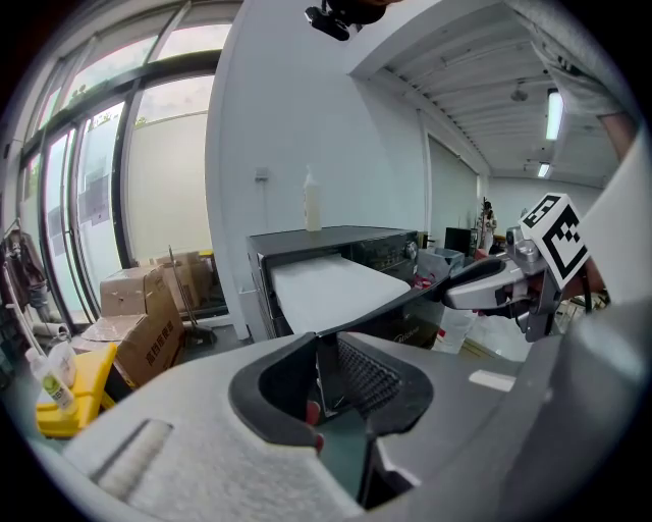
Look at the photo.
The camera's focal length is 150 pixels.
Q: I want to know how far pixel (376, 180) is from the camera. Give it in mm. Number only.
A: 1308
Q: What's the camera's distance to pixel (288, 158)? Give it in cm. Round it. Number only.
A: 94
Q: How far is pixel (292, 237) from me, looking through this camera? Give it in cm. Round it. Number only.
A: 53
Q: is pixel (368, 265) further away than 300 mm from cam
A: Yep.
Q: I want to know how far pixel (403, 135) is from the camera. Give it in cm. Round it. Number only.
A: 134
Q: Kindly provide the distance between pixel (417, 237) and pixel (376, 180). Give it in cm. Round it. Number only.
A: 103
